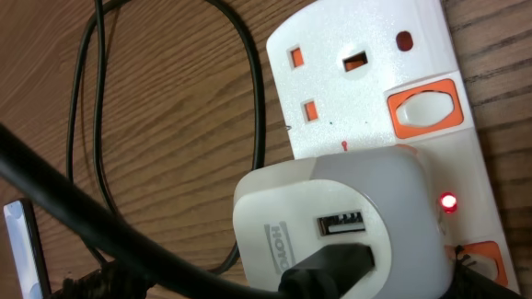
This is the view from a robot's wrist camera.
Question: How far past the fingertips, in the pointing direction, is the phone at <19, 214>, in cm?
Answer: 22.2 cm

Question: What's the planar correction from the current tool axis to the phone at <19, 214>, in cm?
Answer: left: 32.5 cm, then down: 13.0 cm

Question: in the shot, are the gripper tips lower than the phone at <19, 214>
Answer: yes

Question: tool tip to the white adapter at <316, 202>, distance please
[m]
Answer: 0.028 m

